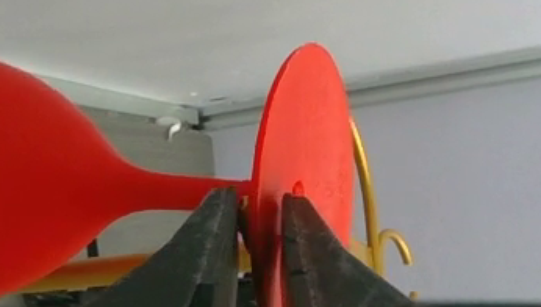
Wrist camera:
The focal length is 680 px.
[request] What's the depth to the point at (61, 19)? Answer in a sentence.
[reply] The depth is 18.6 inches.
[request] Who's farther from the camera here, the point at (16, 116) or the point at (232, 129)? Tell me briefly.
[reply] Farther: the point at (232, 129)
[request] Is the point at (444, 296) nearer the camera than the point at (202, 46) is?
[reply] Nope.
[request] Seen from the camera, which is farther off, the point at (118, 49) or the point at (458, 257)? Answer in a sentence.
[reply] My answer is the point at (458, 257).
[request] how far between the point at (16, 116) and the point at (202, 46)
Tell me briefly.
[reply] Roughly 17.5 inches in a straight line.
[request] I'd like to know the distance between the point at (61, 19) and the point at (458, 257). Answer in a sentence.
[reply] It comes to 22.2 inches.
